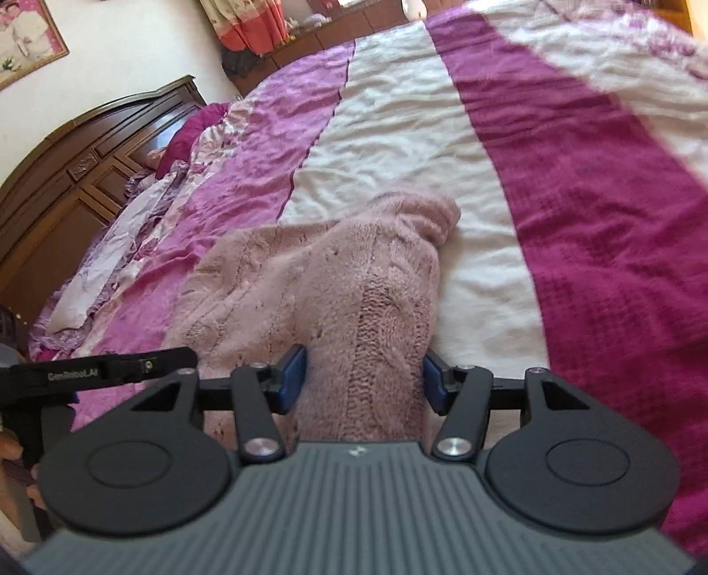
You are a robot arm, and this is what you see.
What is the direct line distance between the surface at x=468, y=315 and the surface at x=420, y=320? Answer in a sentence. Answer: The distance is about 73 millimeters.
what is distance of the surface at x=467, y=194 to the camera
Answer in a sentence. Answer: That's 289 millimeters.
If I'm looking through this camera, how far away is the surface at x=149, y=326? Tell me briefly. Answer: Roughly 407 millimeters.
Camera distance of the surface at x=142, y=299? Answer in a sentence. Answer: The depth is 523 millimeters.
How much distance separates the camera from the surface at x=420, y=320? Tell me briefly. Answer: Estimated at 134 millimeters.
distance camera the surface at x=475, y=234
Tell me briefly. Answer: 250 millimeters.
